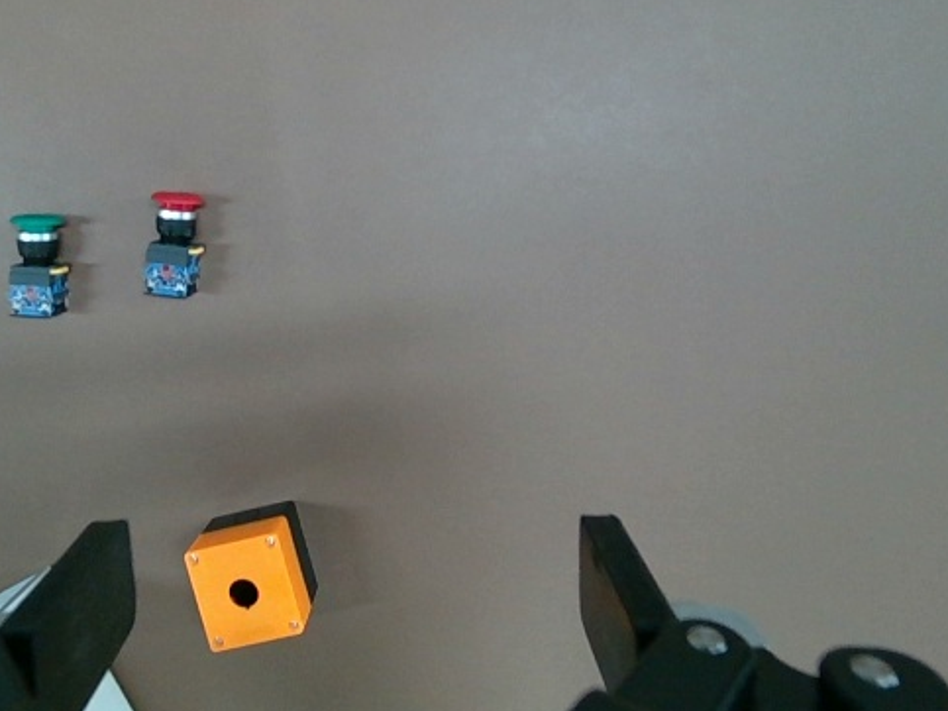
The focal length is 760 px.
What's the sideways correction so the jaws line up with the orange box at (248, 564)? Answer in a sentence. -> The lateral offset of the orange box at (248, 564) from the gripper fingertips is 10.0 cm left.
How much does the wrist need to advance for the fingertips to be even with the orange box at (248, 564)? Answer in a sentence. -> Measured along the approach axis, the fingertips are short of the orange box at (248, 564) by 36.2 cm.
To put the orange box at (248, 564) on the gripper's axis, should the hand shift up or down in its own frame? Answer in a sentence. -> In the tool frame, pointing straight at the orange box at (248, 564) requires the gripper to move down.
